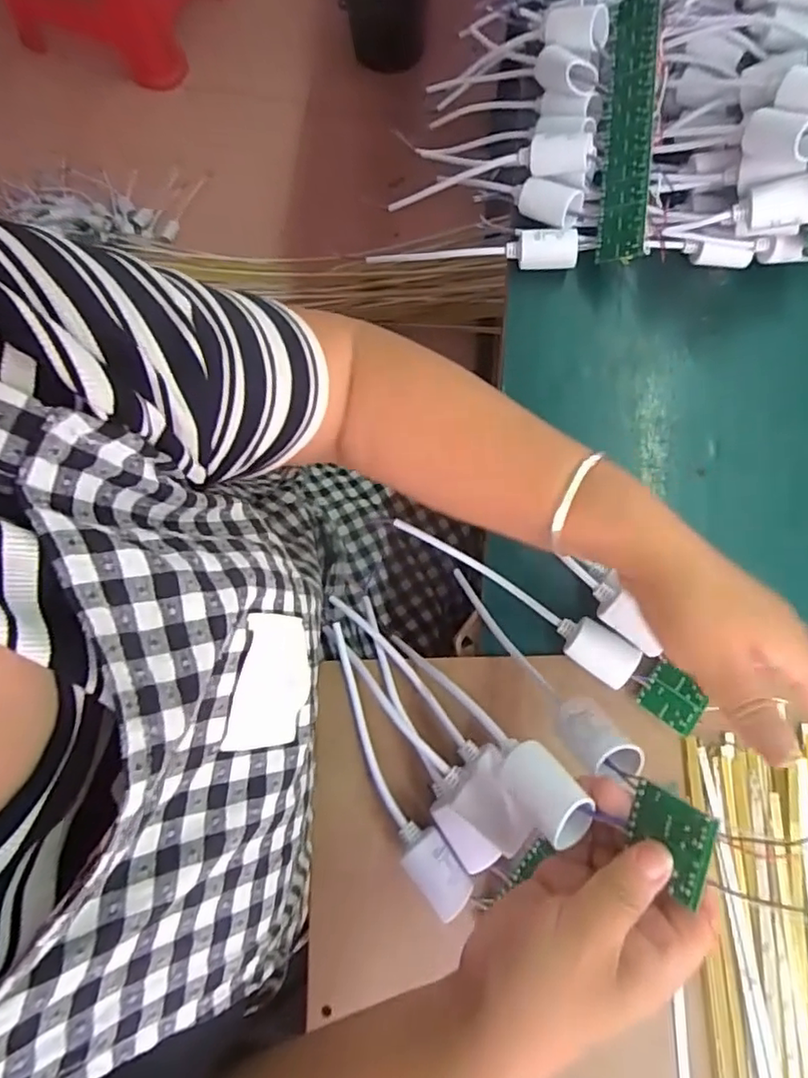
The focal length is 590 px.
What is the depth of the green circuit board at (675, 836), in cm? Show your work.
Edges: (640, 778), (692, 911)
Real span ≈ 6.3 cm
Span in pixels = sqrt((692 - 640)^2 + (911 - 778)^2) = 143 px
Depth = focal length * real span / span in pixels = 590 * 6.3 / 143 = 26.0 cm
